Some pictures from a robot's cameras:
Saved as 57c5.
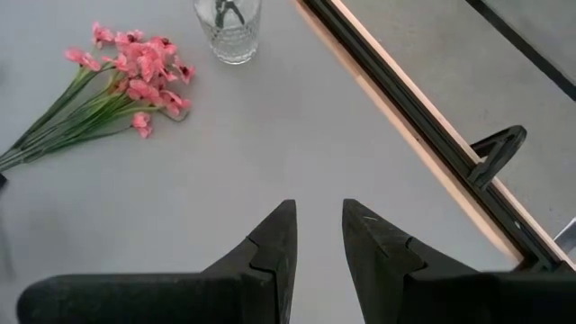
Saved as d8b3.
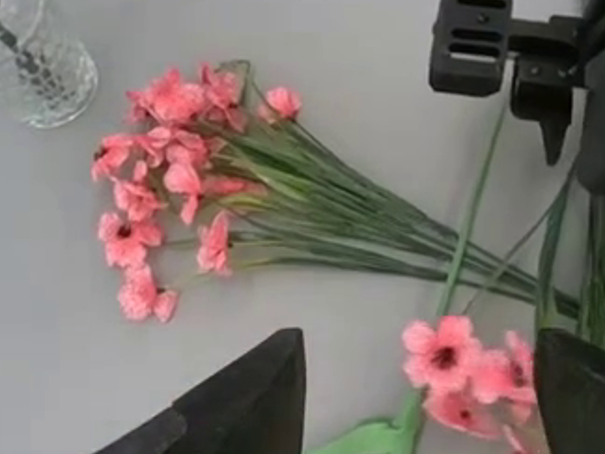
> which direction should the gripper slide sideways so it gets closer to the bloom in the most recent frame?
right
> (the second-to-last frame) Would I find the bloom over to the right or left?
left
